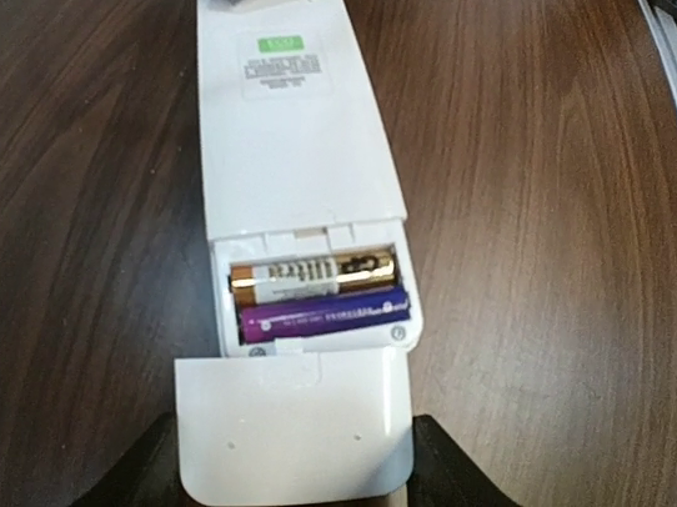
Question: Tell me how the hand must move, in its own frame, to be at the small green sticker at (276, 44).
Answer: 0.7 cm left, 8.6 cm up and 7.9 cm forward

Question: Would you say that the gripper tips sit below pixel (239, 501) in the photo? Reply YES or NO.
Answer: NO

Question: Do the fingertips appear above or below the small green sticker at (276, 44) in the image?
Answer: below

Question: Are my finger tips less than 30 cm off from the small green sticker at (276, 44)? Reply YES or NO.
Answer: YES

